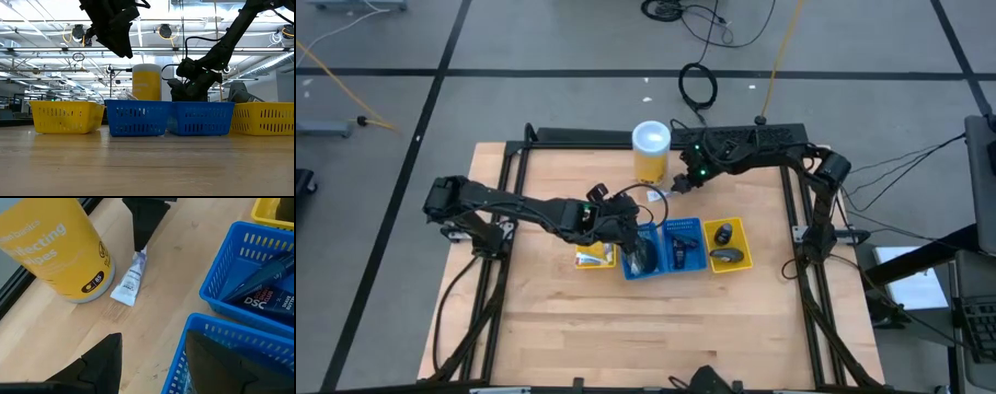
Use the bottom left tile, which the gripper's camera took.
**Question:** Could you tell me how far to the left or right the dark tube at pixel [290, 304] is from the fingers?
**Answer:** right: 16.7 centimetres

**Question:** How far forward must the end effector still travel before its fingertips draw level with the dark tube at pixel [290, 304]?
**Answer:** ~12.8 centimetres

